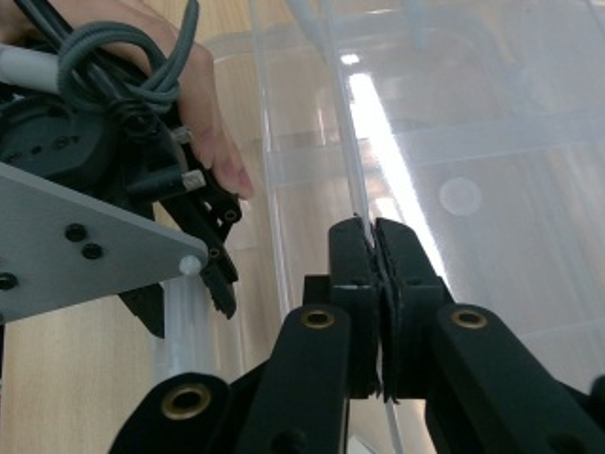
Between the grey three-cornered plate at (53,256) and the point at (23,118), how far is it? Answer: 5 cm
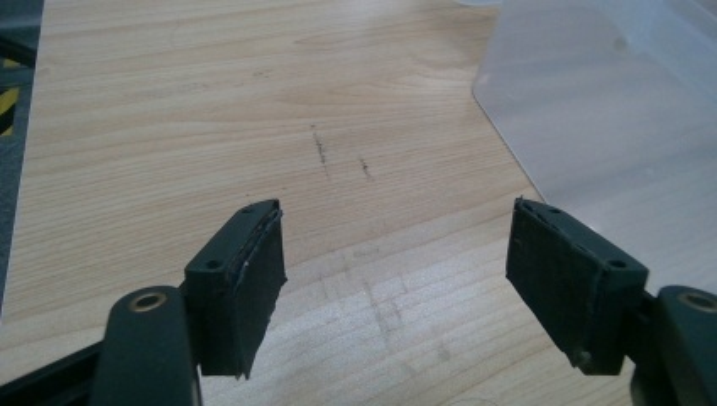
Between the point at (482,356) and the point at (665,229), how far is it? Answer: 11 cm
